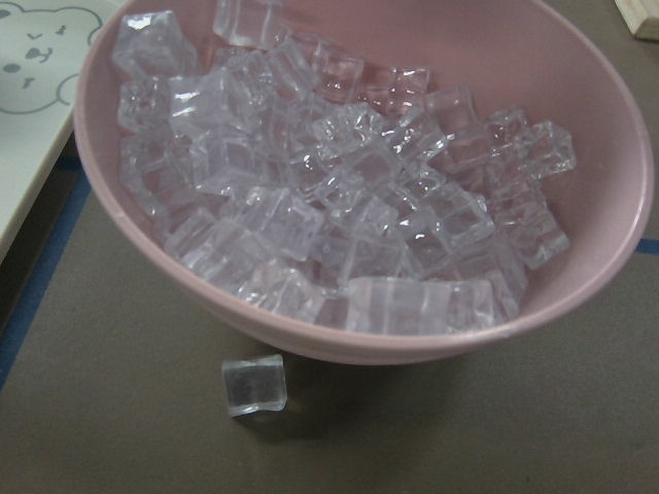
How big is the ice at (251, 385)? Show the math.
True size: about 2.5 cm
Opposite edges: (226, 389), (284, 382)
Apparent size = sqrt((284 - 226)^2 + (389 - 382)^2) = 58 px
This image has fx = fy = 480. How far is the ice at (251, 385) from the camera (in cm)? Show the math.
Distance = focal length * true size / apparent size = 480 * 2.5 / 58 = 20.7 cm
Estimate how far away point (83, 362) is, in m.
0.205
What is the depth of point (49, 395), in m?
0.197
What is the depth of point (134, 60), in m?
0.175
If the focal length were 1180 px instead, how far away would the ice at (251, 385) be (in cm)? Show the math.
Distance = focal length * true size / apparent size = 1180 * 2.5 / 58 = 50.9 cm
